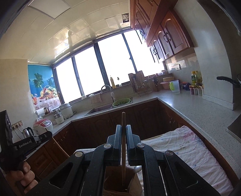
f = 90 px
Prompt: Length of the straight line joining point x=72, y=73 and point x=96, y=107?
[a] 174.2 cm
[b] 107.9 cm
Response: b

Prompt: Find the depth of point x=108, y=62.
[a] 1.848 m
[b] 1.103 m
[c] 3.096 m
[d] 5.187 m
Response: a

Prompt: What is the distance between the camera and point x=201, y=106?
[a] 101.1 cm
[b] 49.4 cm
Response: b

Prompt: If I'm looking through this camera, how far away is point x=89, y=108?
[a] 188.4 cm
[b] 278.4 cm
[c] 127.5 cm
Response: a

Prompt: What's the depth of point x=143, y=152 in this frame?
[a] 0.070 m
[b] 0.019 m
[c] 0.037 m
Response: a

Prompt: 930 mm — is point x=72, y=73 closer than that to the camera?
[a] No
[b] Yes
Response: a

